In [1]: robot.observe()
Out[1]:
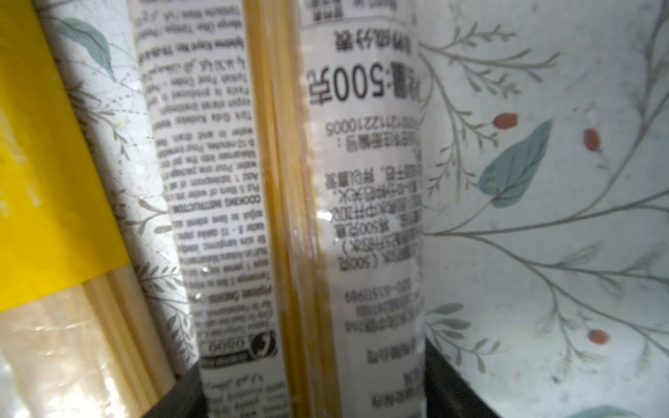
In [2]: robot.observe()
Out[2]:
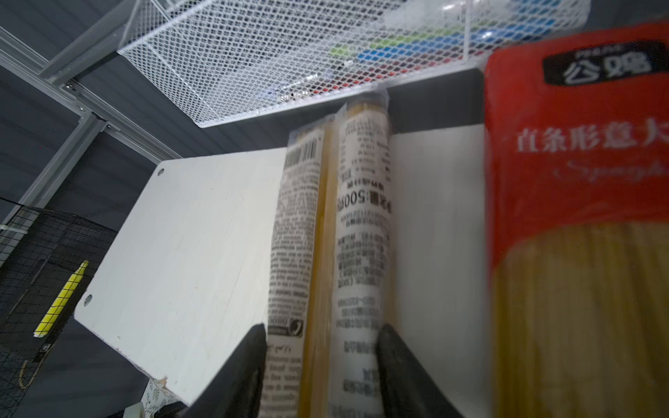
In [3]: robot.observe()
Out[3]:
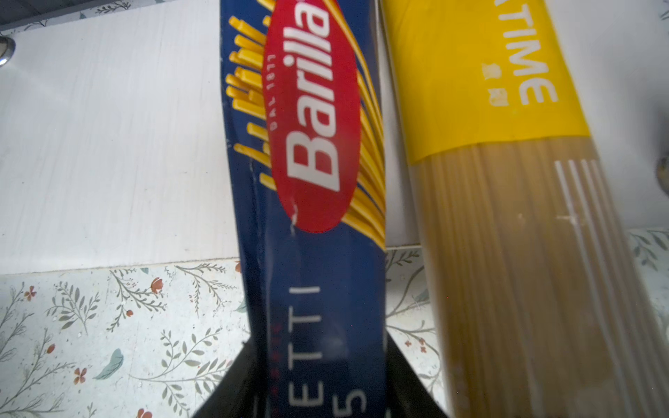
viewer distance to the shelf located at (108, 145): 0.165 m.
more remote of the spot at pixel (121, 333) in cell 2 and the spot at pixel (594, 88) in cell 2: The spot at pixel (121, 333) in cell 2.
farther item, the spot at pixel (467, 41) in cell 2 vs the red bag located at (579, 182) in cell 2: The spot at pixel (467, 41) in cell 2.
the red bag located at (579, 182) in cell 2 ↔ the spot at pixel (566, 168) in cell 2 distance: 0.007 m.
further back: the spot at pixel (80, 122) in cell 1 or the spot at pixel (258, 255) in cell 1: The spot at pixel (80, 122) in cell 1.
